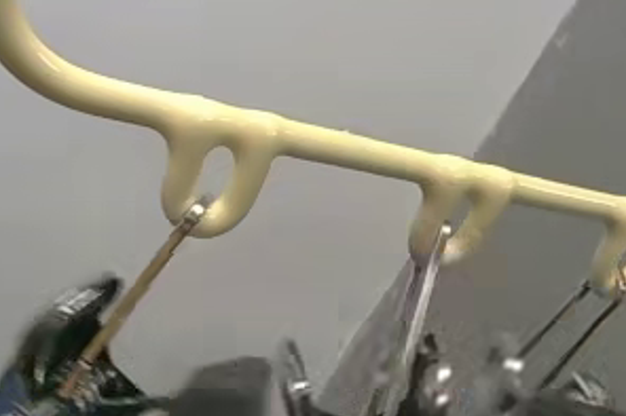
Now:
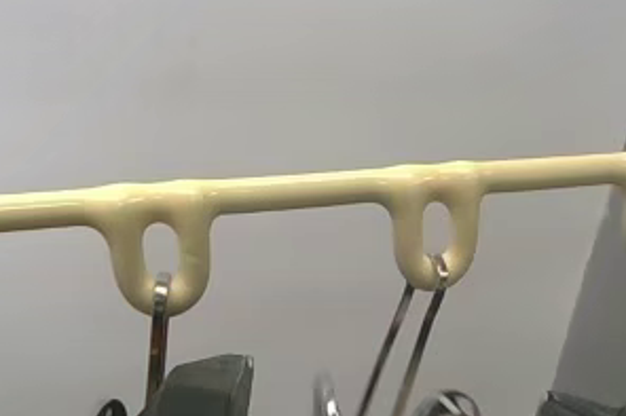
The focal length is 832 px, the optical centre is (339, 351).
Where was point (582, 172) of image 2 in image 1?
moved
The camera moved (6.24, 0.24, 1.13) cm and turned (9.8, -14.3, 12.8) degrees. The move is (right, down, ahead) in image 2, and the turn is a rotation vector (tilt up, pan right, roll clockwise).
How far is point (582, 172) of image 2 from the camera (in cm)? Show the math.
Match in image 1: it moved, so can't triangulate
Depth by eye ≈ 16.3 cm
